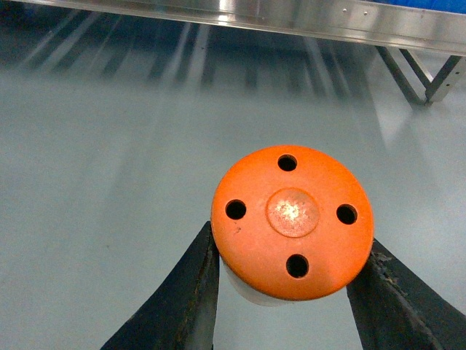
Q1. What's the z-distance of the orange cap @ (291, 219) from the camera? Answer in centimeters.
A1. 7.4 centimeters

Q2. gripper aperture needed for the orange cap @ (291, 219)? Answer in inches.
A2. 1.6 inches

